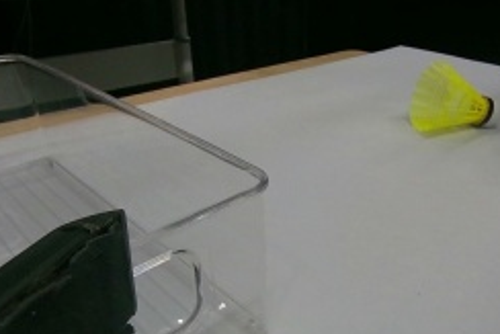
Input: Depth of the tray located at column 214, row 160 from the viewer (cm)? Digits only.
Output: 17.2
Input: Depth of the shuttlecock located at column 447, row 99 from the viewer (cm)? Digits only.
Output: 39.1
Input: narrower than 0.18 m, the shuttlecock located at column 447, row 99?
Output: yep
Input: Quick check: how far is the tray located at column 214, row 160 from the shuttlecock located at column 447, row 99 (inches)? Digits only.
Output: 11.1
